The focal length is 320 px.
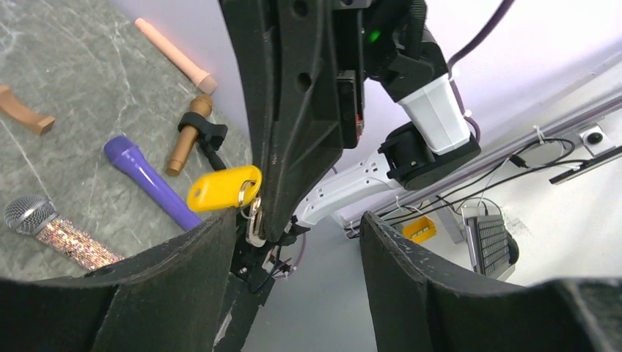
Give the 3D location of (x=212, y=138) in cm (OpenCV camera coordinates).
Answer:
(-20.8, -8.3, 67.4)

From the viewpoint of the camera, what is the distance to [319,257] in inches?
31.85

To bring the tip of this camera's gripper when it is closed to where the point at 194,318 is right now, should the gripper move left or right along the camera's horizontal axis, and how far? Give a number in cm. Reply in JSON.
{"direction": "left", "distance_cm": 2.9}

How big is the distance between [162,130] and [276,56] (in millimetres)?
570

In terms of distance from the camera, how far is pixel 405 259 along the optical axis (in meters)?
0.087

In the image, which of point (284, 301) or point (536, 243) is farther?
point (536, 243)

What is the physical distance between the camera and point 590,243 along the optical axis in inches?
39.71

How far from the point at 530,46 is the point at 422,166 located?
0.433 metres

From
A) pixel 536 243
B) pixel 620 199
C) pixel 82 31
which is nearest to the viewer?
pixel 82 31

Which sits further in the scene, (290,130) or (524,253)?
(524,253)

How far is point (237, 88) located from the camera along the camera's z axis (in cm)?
81.5

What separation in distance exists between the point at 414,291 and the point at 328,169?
0.133m

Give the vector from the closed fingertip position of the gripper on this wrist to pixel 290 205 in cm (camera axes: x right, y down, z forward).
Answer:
(-0.4, -0.2, 2.4)

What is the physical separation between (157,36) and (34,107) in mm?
361

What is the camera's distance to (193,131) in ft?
2.166

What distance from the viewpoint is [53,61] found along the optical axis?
553 mm

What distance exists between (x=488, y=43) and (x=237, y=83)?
0.584 m

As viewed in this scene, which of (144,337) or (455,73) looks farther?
(455,73)

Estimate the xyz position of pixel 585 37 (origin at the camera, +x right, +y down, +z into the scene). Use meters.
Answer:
(0.557, -0.284, 0.634)

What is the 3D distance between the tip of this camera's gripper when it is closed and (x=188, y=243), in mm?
60

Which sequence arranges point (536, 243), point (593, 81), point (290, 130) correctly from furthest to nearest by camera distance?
point (536, 243)
point (593, 81)
point (290, 130)

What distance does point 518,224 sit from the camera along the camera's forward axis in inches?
40.27

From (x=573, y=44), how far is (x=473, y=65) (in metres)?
0.190

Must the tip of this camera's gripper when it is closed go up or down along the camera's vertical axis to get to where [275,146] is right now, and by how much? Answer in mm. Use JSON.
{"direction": "up", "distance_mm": 34}

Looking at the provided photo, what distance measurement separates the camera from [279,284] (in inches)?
26.45

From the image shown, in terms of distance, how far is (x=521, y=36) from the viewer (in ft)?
2.123

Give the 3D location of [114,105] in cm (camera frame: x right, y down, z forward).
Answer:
(-37.4, -13.7, 59.9)
